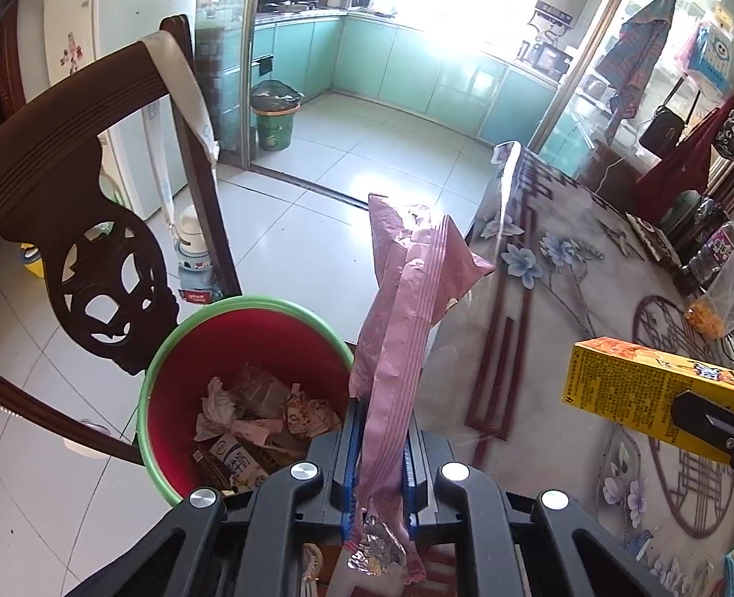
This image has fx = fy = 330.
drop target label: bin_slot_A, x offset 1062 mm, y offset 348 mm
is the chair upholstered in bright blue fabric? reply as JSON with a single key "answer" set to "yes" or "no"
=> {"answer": "no"}
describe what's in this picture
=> A gripper holds up a wrapper beside a table and a wooden chair, with a trash bin below and a tiled kitchen in the background.
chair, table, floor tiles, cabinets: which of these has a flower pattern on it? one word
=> Table
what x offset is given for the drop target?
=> The x offset for bin_slot_A is 1062 mm.
So how far away from us is the green bin at <273, 120> in this picture? [meters] A rough figure will do. Number only.
=> 1.53
I'm trying to tell which is farther from the camera, pixel <256, 257> or pixel <167, 201>.
=> pixel <256, 257>
How much further from the camera does the point at <411, 312> appear to be than pixel <420, 537>? [meters] A rough figure will do. Number only.
=> 0.05
Distance of pixel <563, 331> from the lens? [meters] A rough figure will do. Number only.
=> 0.31
